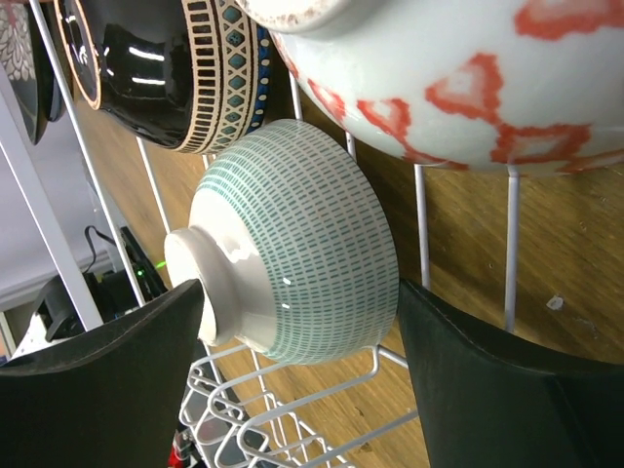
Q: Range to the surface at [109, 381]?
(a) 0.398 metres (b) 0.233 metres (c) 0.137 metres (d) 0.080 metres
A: (d)
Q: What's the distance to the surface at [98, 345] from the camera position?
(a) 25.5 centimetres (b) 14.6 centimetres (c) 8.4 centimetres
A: (c)
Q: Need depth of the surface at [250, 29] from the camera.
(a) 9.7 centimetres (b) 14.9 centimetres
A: (b)
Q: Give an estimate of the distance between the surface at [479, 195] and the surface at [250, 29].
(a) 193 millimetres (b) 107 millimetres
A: (b)
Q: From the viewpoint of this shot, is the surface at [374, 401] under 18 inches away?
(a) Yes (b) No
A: (a)
